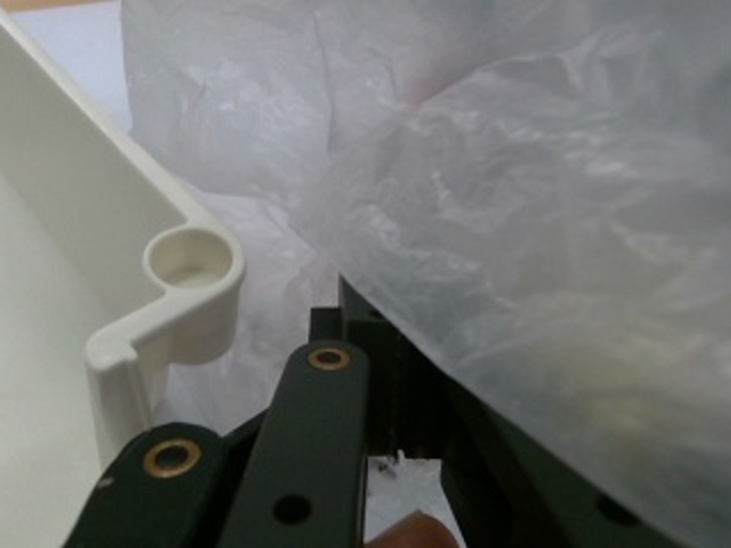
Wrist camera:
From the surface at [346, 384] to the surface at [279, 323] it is 10.7 cm.
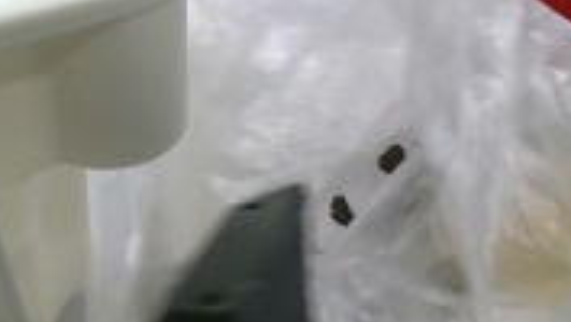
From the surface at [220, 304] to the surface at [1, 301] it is 2.1 cm.
